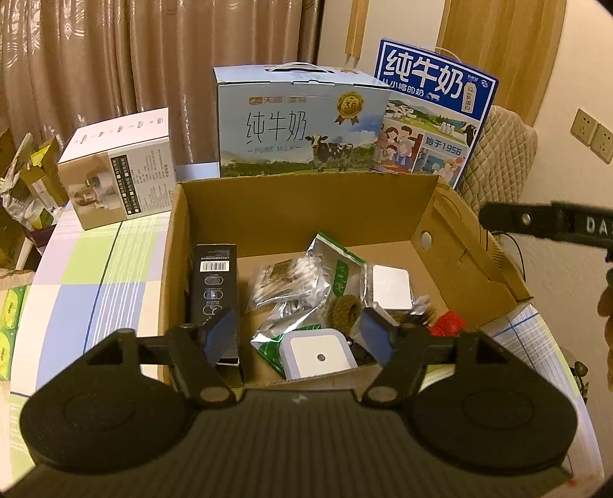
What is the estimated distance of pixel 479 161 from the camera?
61.8 centimetres

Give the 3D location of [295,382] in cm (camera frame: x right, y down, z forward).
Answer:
(-0.2, 8.6, 15.6)

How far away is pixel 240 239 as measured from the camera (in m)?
0.349

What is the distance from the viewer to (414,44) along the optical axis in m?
0.522

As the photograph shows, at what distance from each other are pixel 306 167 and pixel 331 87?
13.9 cm

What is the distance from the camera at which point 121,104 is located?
40.27 inches

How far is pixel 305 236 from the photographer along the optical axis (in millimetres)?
374

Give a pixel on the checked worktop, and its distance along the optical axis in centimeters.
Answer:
(96, 276), 32.4 centimeters

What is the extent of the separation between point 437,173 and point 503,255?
12.56 inches

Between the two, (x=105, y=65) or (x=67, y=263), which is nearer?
(x=67, y=263)

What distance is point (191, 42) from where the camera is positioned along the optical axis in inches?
37.28

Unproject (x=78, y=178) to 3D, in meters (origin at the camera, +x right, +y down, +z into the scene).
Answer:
(-0.322, -0.090, 0.311)

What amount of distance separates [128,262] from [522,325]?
60.8 centimetres

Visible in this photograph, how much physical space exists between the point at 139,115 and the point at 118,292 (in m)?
0.299

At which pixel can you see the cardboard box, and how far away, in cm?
(299, 209), 33.7 cm

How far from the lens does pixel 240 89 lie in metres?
0.329

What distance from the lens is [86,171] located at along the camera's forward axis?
31.2cm

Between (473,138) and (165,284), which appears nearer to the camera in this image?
(165,284)
